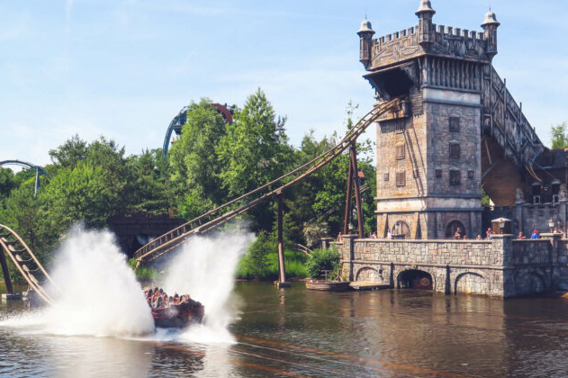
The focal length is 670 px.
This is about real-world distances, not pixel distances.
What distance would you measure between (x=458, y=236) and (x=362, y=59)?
16.7 metres

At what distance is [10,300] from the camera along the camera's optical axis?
151 feet

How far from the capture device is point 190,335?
29528 millimetres

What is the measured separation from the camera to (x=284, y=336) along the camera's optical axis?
97.7 ft

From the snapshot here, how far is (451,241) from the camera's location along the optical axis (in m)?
46.6

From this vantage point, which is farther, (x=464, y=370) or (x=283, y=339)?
(x=283, y=339)

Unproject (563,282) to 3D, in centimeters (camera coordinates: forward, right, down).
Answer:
(4428, 1848, 619)

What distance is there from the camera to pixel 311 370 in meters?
22.5

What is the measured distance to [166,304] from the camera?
30600mm

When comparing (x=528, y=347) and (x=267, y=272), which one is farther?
(x=267, y=272)

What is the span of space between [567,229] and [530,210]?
12.4 feet

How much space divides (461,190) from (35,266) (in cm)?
3600

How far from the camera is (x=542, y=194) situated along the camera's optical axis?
2378 inches

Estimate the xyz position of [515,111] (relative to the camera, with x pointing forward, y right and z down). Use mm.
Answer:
(60237, 20519, -6860)

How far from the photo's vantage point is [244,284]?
5721 cm

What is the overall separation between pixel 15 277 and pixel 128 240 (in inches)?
445

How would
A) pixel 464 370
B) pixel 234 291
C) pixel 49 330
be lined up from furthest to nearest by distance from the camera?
1. pixel 234 291
2. pixel 49 330
3. pixel 464 370

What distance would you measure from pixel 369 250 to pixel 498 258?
39.0 feet

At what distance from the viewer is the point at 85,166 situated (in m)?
74.0

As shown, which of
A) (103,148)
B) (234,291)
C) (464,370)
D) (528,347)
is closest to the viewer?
(464,370)

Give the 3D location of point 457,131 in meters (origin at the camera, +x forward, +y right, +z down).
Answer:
(53.97, 13.86, -4.52)

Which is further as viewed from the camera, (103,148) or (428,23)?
(103,148)

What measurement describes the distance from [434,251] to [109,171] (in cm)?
4052
